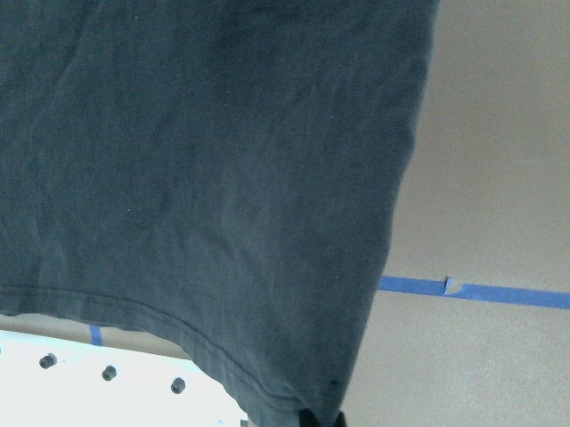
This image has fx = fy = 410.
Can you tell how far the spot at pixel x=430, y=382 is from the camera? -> The spot at pixel x=430, y=382 sits about 268 mm away.
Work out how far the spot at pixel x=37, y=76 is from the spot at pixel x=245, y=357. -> Roughly 243 mm.
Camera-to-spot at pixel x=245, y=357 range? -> Looks like 217 mm.
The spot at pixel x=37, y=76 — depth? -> The camera is 290 mm from the spot at pixel x=37, y=76.
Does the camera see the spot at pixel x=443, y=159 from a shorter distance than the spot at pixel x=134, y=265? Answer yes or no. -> yes
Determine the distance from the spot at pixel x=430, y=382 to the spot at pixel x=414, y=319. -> It's about 45 mm.
